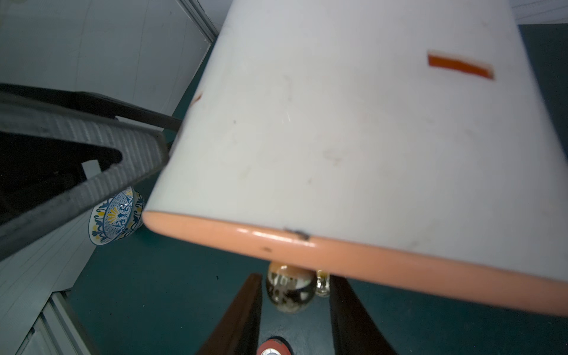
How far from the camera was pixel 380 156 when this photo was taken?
61 millimetres

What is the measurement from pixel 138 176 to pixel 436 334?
0.312 meters

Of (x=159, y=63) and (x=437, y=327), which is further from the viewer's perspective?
(x=159, y=63)

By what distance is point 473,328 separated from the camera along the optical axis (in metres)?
0.212

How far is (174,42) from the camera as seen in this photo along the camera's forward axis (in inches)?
20.52

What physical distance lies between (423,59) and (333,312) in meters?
0.102

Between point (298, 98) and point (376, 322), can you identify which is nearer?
point (298, 98)

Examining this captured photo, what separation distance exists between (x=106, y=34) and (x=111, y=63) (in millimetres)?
51

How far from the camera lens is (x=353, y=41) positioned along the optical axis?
8.2 centimetres

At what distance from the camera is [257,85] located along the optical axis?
0.276 ft

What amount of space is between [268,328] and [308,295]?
0.257 meters

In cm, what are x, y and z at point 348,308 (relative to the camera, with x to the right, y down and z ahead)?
(2.2, 4.4, 7.1)

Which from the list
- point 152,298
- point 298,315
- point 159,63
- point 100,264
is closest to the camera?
point 298,315

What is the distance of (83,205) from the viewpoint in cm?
7.9

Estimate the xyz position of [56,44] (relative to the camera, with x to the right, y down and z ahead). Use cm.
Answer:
(-42.8, -22.4, 36.8)

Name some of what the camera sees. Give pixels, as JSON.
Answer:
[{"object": "red roll", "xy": [272, 348]}, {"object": "shiny knob", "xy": [290, 290]}]

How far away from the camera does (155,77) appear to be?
0.511m

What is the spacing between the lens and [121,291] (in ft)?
1.261
